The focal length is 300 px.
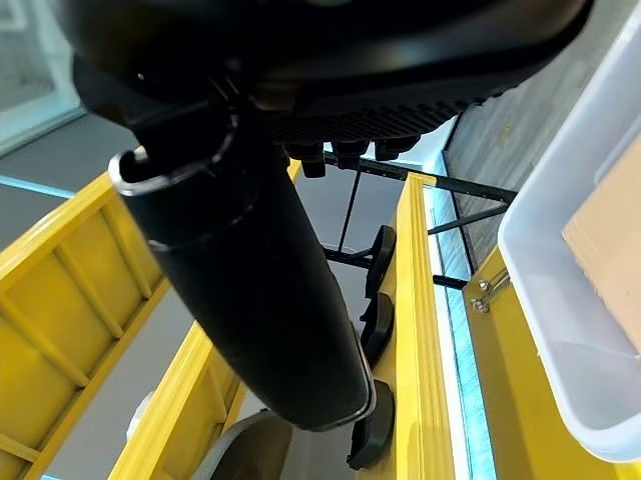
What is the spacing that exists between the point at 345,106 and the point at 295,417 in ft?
0.287

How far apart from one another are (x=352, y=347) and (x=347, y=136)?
60 mm

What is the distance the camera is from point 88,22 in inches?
1.62

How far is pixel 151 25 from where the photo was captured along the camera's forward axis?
0.138ft

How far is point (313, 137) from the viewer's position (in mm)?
73

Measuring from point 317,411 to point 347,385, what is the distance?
0.040ft

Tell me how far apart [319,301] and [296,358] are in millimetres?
17

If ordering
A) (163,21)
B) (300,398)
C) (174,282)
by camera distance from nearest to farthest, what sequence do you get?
(163,21), (174,282), (300,398)

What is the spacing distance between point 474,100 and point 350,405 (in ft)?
0.296

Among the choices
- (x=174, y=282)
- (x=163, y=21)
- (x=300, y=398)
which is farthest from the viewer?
(x=300, y=398)

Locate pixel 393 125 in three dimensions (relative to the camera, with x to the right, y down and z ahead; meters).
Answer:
(0.016, -0.028, 0.068)

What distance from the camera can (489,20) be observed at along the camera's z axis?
0.146ft

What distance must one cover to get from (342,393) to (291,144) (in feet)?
0.250

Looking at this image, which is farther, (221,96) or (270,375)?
(270,375)

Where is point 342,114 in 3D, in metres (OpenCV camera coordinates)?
(0.004, -0.027, 0.061)

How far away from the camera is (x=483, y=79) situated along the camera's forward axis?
51mm

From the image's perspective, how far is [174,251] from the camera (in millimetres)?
60

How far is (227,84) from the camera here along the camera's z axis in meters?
0.050

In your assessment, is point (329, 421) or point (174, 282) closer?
point (174, 282)

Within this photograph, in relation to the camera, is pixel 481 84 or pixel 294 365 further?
pixel 294 365

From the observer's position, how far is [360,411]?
4.02 inches

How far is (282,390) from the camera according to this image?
0.084 m

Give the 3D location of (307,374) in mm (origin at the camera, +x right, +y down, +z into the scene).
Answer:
(-3, 35, 84)
